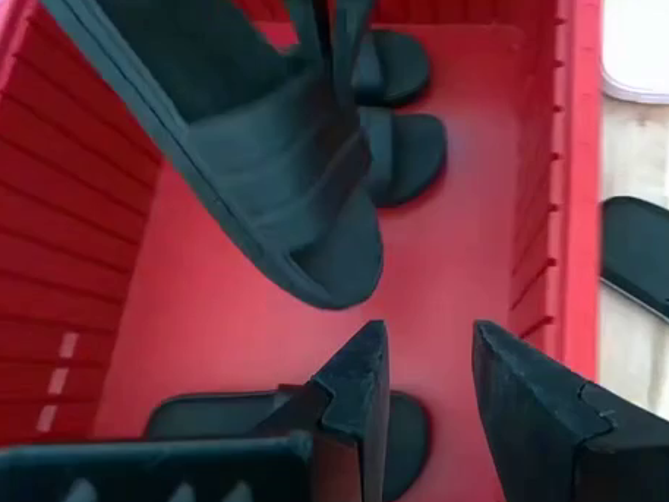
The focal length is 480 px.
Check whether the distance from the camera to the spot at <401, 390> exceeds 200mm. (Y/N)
Y
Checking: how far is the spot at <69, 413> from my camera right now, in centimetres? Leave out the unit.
46.5
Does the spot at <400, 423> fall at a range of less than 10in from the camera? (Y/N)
N
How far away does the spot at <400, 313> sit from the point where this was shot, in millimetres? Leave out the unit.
448
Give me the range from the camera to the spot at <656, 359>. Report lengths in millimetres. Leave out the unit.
380
